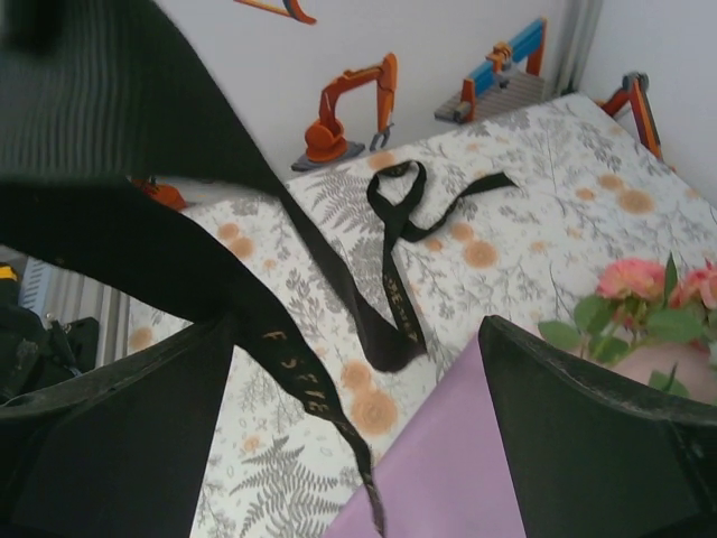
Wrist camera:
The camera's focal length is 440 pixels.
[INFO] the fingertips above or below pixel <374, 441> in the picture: Above.
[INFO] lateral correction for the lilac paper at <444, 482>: Right.
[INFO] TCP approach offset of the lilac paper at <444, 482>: 0.5 in.
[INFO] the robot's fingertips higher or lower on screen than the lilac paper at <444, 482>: Higher.
